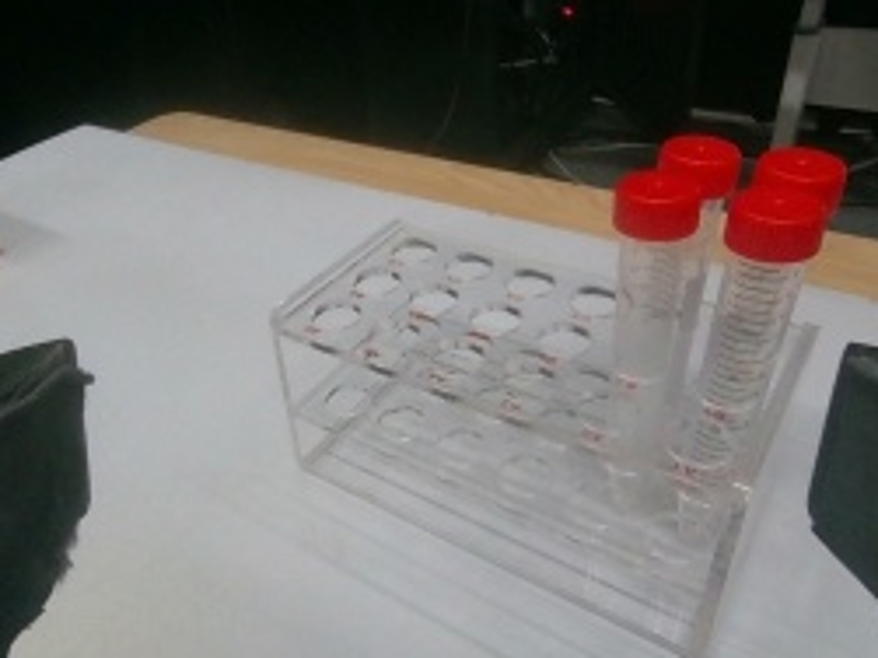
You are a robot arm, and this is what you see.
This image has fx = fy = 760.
Not the length, the width: how wide is the red cap at (655,197)? Reply in plain English.
I'd put it at 19 mm.
Distance of the red cap at (655,197) from the lens? Reply in plain English.
It's 185 mm away.
